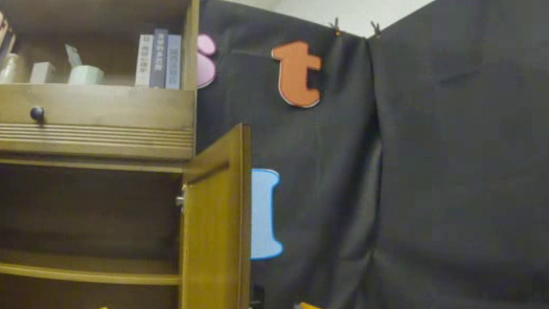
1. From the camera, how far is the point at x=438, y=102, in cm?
Looks like 104.0 centimetres.
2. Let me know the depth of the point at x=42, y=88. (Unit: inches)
About 18.6 inches from the camera.
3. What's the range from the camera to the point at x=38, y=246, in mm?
Close to 649 millimetres.
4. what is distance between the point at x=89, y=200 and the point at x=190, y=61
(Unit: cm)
I'd say 45.8 centimetres.
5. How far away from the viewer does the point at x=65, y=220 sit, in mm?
Depth: 692 millimetres.
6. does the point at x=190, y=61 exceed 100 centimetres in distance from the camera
Nope.
